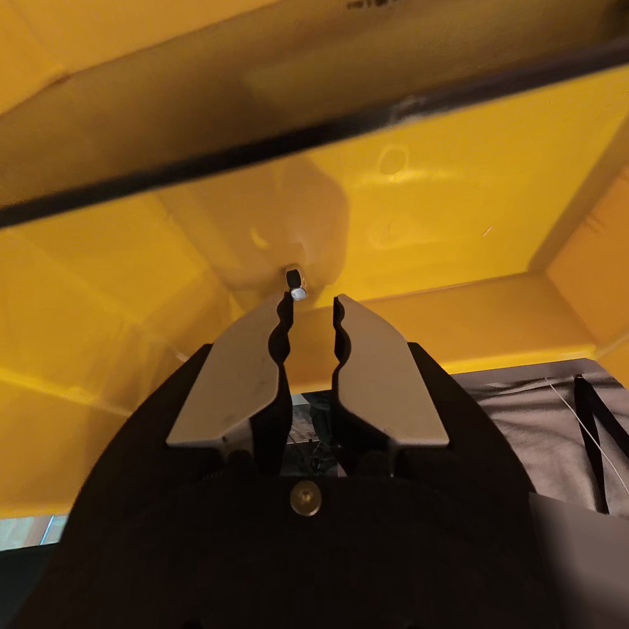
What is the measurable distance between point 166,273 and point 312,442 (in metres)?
3.459

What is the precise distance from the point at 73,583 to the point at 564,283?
0.702 ft

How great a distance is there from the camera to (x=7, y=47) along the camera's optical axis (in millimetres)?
66

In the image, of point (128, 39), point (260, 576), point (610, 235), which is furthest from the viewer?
point (610, 235)

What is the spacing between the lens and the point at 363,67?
0.070 metres

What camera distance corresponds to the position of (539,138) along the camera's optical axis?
9.6 centimetres

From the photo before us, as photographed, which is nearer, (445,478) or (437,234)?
(445,478)

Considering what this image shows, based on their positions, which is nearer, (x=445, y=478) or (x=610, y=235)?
(x=445, y=478)

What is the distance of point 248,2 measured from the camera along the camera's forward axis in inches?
2.55

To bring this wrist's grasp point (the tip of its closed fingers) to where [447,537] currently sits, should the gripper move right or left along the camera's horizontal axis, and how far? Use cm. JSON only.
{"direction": "right", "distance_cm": 2.3}

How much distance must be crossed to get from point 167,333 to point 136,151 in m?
0.062

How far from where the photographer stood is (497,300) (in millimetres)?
154

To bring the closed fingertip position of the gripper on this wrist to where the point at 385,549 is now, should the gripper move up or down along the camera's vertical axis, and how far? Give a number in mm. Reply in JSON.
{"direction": "down", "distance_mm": 48}

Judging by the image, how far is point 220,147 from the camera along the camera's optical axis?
83mm

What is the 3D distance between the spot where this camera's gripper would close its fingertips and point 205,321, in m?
0.056

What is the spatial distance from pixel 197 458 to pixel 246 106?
9.9 cm

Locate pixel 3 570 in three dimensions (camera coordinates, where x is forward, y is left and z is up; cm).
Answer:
(72.2, 85.0, -70.1)

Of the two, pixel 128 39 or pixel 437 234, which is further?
pixel 437 234

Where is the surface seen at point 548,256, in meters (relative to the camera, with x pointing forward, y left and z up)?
(0.146, -0.130, 0.032)

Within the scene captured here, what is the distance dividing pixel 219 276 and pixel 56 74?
0.284ft

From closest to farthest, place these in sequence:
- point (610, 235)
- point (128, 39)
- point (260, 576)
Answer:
1. point (260, 576)
2. point (128, 39)
3. point (610, 235)

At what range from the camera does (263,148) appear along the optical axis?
3.55 inches

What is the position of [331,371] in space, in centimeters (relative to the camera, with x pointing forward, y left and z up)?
(15.4, -1.0, -3.3)

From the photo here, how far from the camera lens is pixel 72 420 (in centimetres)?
6.8

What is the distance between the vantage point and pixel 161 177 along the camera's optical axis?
0.095 meters

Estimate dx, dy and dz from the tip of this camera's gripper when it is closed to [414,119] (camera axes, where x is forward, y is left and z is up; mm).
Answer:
(-88, -22, 32)

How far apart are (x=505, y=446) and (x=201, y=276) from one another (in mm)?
130
